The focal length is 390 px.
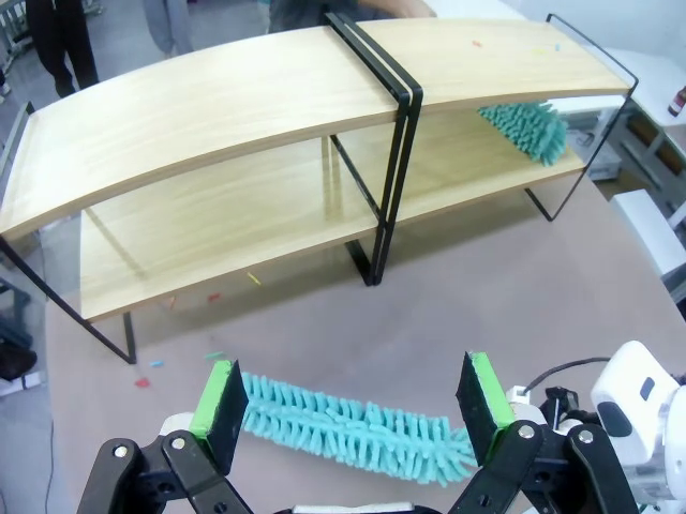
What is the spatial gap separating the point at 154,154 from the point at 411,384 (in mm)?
449

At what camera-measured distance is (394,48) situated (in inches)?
15.57

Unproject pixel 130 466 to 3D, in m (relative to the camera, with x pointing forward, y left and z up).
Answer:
(0.076, 0.052, -0.050)

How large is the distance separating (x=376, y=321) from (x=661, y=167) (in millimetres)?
2712

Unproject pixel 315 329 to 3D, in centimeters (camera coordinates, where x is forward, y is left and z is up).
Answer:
(58.3, 4.1, -10.1)

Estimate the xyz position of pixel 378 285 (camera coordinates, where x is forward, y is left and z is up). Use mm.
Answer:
(626, -58, -37)

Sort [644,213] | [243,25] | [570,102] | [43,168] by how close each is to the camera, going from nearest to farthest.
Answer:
[43,168]
[570,102]
[644,213]
[243,25]

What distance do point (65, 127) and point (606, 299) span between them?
88.2 cm

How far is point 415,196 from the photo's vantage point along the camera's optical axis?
1.692 ft

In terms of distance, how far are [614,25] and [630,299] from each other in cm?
184.6

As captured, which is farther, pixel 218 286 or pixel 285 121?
pixel 218 286

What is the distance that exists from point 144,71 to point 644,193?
1.828 meters

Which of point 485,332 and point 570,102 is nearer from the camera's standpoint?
point 485,332

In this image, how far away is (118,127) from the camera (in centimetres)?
31.7

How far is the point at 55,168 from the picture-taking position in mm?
291

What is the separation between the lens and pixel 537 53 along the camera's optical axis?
43.2 centimetres

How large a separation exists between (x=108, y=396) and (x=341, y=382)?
14.34 inches

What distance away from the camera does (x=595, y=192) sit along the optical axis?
0.769 m

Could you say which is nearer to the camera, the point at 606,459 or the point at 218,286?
the point at 606,459

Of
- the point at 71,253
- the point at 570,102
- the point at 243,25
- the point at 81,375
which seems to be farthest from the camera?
the point at 243,25

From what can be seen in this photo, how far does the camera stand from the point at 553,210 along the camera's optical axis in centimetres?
72.7

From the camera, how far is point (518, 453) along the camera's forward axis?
0.081 m

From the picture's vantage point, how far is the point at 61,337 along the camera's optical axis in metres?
0.541
